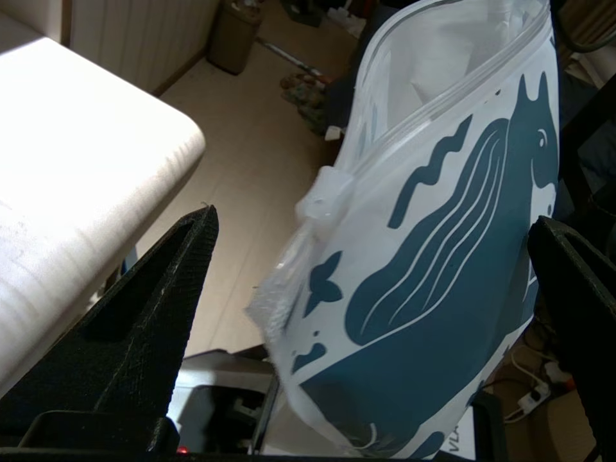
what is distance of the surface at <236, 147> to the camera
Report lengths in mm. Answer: That's 1612mm.
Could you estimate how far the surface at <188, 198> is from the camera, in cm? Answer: I'd estimate 134.9cm.
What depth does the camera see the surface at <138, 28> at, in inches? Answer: 45.7in, roughly.
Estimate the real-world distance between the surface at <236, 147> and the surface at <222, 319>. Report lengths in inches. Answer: They're about 28.6in apart.
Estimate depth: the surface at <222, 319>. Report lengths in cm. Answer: Roughly 115.2cm from the viewpoint.
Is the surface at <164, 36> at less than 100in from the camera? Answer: Yes.
